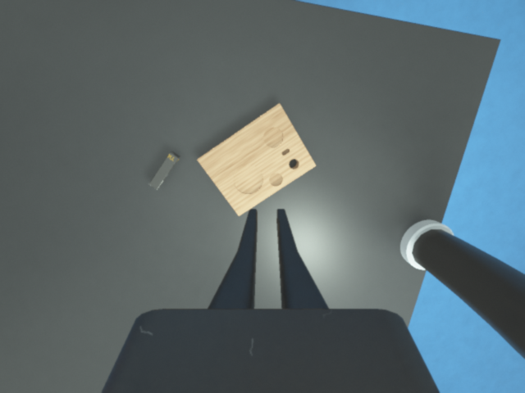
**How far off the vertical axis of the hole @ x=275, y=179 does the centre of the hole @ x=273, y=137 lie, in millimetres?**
63

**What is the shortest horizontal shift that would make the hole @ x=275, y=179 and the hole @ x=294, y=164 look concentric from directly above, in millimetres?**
36

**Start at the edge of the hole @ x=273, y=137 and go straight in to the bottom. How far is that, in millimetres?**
3

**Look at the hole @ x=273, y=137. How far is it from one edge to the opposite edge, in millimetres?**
29

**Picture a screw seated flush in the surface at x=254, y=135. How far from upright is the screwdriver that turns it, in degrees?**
0

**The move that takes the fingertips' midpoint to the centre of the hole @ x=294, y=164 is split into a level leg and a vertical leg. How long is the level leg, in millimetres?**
66

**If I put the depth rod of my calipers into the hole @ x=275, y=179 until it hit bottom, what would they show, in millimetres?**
5

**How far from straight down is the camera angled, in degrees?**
16

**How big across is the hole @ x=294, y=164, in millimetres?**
16

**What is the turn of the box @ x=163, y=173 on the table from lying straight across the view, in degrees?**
53

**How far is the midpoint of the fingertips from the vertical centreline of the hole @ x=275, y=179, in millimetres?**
42

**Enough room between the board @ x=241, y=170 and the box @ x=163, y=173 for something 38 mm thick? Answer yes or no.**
no

